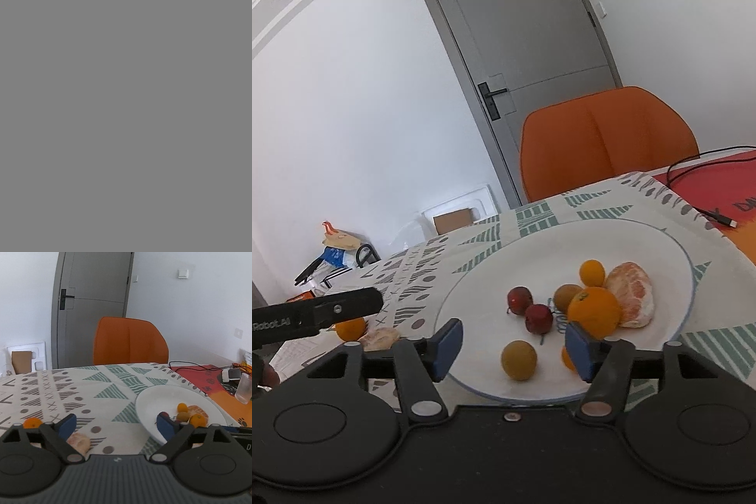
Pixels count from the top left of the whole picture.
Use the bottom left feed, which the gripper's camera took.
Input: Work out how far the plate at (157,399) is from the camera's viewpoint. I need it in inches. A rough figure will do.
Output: 13
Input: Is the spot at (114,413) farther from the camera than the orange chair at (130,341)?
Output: no
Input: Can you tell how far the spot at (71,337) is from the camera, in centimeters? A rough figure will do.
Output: 148
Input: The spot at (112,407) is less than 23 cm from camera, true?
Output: no
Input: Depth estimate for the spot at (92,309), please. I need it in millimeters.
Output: 1462
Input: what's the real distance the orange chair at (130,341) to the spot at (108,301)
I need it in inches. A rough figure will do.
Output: 39
